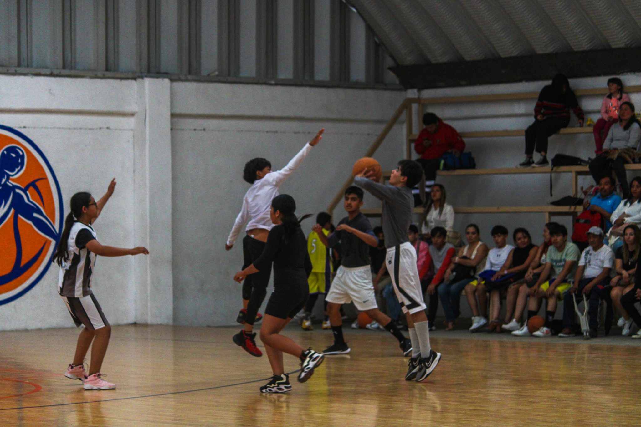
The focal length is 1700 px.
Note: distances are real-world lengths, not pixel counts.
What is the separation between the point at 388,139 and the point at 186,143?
359cm

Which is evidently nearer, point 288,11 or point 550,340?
point 550,340

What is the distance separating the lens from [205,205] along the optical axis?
22.2 metres

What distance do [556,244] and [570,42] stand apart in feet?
12.4

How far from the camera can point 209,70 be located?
22386 mm

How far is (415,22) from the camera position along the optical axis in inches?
922

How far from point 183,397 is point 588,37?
1156cm

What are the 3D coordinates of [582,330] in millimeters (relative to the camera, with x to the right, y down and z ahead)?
(2741, 1223, 17793)

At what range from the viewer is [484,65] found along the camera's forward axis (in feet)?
76.4

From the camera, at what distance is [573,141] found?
2210 cm

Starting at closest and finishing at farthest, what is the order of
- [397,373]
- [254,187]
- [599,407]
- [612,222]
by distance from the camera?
[599,407] → [397,373] → [254,187] → [612,222]

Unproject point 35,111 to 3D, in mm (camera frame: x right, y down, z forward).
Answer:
(-3429, -1229, 20519)

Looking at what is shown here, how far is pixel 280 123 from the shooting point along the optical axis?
22949 millimetres

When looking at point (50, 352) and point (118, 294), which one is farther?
point (118, 294)

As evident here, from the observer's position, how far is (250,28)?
74.7 ft

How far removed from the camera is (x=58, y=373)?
13541mm

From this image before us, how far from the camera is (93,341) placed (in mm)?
12356

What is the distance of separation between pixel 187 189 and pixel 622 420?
506 inches

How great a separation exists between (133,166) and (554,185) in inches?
216

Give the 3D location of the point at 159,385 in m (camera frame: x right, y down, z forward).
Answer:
(-1.16, 1.24, 12.30)

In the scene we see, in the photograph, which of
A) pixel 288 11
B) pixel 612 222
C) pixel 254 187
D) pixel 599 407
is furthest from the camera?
pixel 288 11

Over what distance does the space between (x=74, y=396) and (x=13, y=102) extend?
9.38 meters

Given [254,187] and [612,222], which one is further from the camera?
[612,222]
